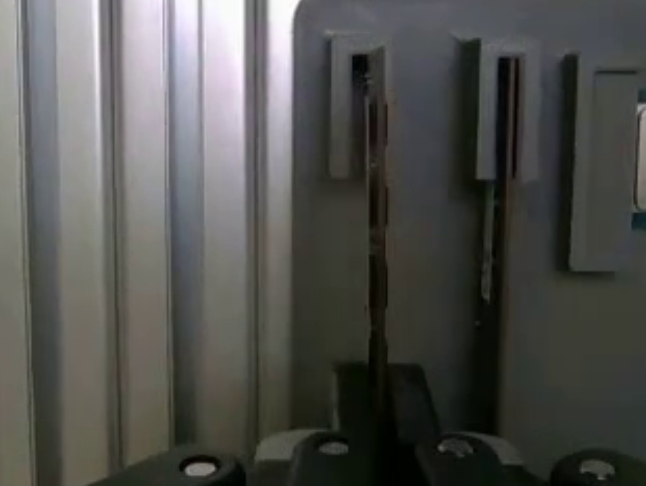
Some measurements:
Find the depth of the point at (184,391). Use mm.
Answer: 239 millimetres.
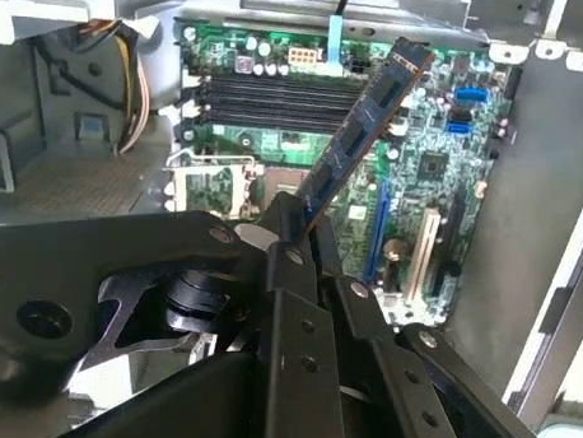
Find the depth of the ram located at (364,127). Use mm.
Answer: 139 millimetres.
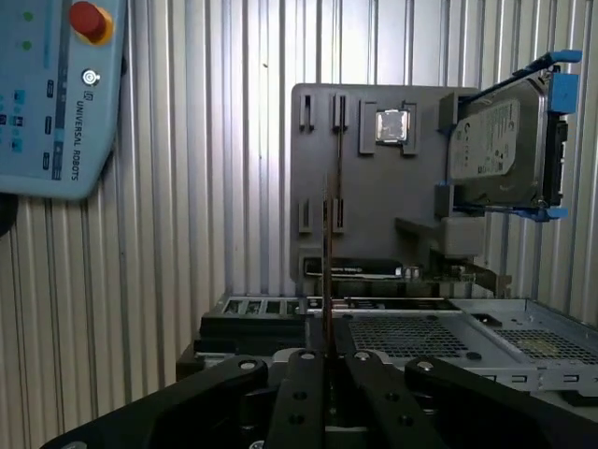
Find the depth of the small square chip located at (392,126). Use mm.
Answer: 390 millimetres.
